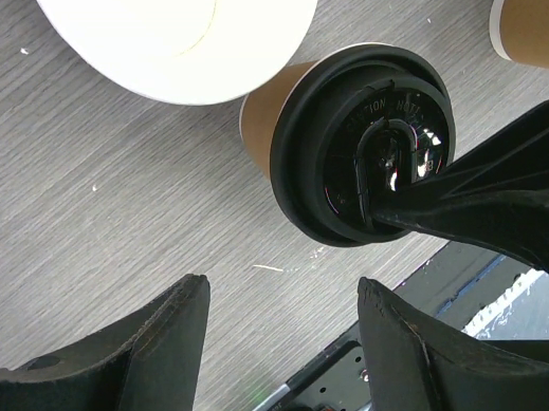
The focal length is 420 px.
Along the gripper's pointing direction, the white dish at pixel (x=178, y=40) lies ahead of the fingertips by 12.1 centimeters.
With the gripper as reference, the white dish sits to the left.
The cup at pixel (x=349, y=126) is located 6.5 centimeters from the end effector's fingertips.
